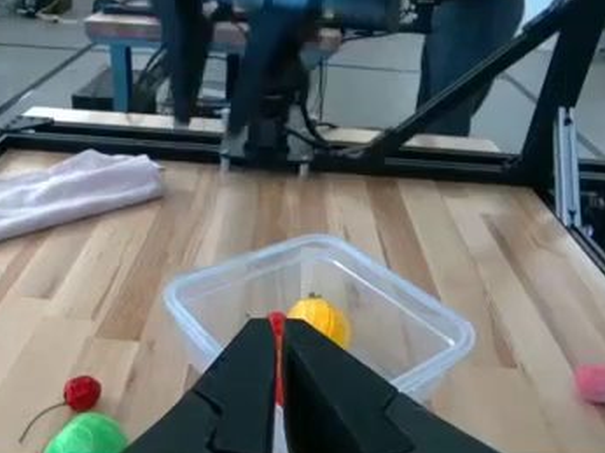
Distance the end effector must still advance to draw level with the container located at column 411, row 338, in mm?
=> 292
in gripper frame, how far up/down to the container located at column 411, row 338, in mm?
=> 159 down
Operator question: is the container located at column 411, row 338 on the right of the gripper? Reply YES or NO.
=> YES
